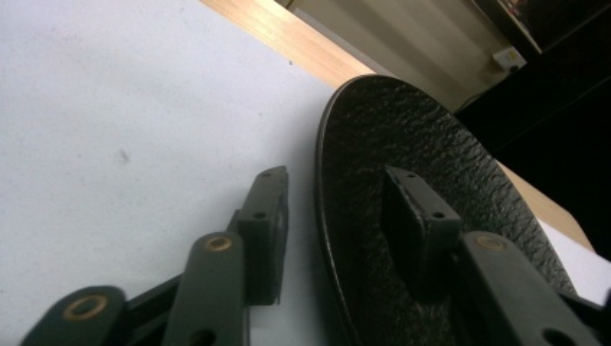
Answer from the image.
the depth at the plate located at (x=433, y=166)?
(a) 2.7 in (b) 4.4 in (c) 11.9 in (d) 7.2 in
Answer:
d
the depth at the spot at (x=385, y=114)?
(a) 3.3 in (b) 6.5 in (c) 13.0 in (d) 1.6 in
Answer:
b
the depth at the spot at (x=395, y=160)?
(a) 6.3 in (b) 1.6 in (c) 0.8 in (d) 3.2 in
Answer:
a
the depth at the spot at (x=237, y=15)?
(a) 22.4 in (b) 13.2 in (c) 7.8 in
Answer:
c
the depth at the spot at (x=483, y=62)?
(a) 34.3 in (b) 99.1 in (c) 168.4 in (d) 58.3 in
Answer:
d
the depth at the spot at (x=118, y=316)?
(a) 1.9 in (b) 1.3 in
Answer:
a
